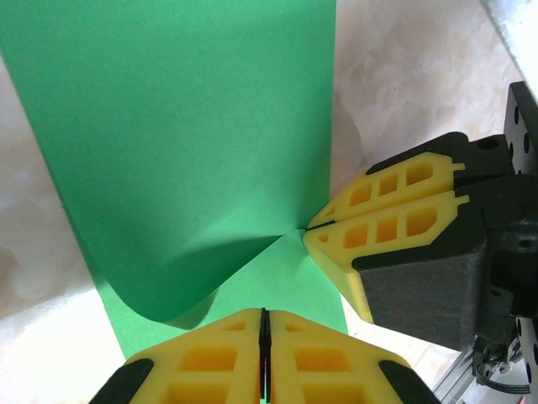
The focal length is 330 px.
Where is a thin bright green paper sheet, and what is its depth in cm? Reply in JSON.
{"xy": [180, 114], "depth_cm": 10.1}
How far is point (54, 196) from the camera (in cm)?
8.8
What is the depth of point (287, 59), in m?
0.12
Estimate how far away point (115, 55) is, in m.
0.09
